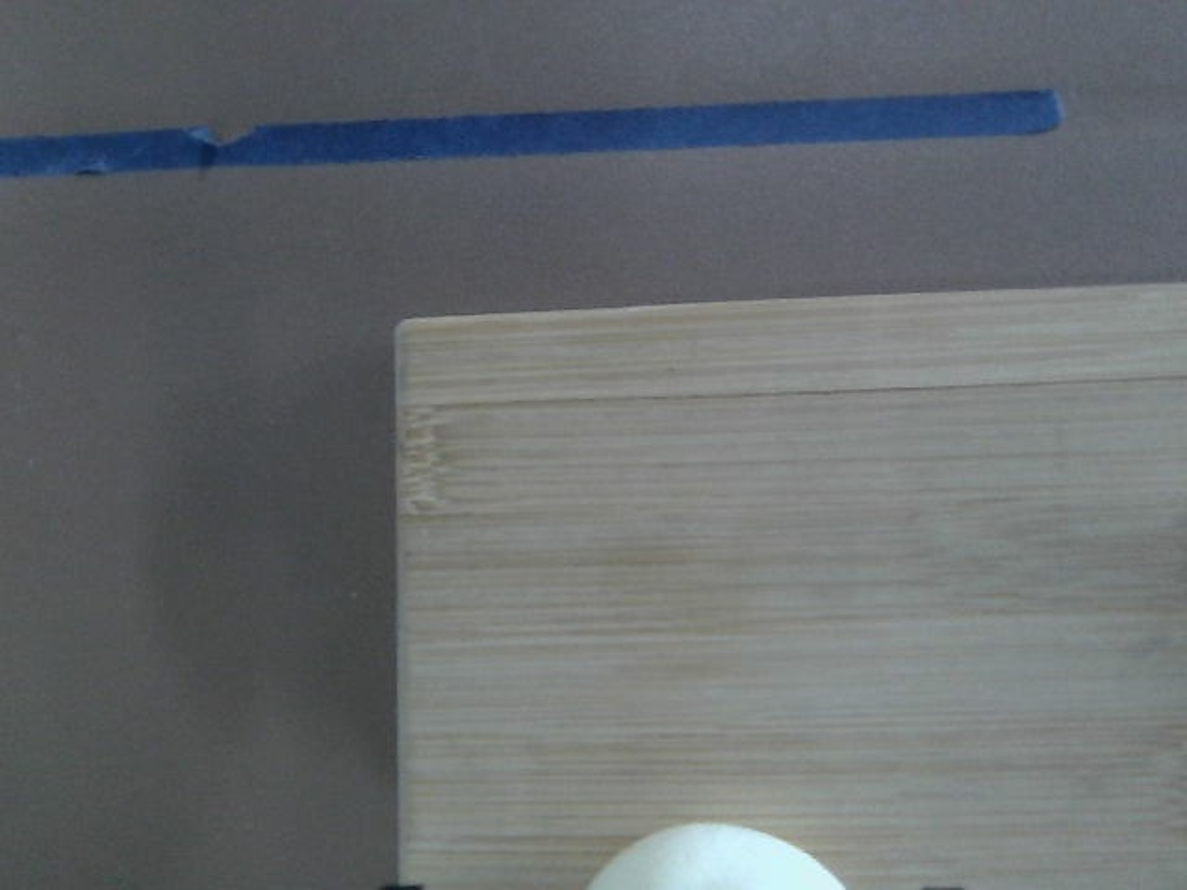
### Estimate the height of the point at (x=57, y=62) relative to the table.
0 mm.

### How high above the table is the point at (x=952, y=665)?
18 mm.

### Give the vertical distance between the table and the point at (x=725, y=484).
17 mm.

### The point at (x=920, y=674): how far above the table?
18 mm.

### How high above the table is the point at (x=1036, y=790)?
18 mm.

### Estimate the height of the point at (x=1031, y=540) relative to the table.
18 mm.

